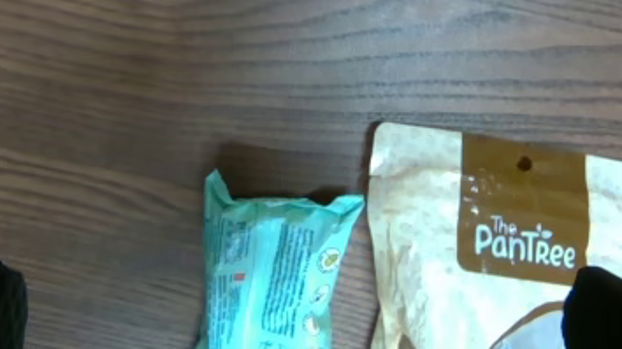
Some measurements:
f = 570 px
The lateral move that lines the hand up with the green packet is 0.7 centimeters left.
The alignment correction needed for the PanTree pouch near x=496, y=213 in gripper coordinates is 10.0 centimeters right and 10.2 centimeters down.
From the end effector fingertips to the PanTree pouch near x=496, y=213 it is 20.7 centimeters.
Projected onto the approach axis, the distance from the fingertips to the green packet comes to 13.9 centimeters.
